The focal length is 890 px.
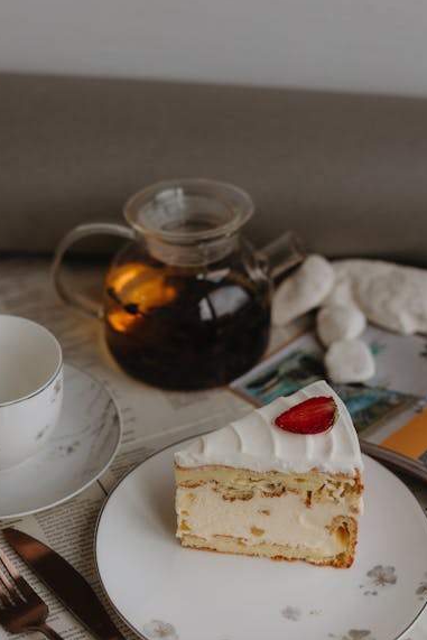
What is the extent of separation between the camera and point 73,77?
3.28 feet

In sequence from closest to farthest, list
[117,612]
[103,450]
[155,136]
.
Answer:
[117,612]
[103,450]
[155,136]

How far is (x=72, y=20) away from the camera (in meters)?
1.00

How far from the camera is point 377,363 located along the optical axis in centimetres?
88

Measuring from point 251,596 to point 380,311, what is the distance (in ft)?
1.24

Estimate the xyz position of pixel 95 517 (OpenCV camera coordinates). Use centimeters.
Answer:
(-9, 16, 71)

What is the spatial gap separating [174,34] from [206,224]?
0.29 meters

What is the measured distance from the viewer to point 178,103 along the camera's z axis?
0.97 m

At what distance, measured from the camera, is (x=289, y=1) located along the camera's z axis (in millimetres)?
972

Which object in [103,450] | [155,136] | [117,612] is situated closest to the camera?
[117,612]

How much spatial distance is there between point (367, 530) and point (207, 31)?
0.59m

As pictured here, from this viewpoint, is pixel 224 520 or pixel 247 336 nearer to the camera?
pixel 224 520

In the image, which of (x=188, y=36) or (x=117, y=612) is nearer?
(x=117, y=612)

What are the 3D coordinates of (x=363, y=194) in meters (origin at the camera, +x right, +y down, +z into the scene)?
(0.16, -0.13, 0.95)

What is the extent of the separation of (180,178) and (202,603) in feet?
1.55

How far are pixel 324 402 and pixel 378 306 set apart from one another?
28 cm

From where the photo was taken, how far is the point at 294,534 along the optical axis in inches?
26.1

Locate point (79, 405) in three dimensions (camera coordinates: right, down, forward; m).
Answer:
(-0.12, 0.08, 0.79)

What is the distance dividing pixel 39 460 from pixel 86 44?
0.51 metres

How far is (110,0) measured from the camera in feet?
3.21

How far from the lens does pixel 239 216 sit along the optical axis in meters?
0.81

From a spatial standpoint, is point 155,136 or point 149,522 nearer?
point 149,522

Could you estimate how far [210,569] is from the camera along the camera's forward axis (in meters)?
0.65
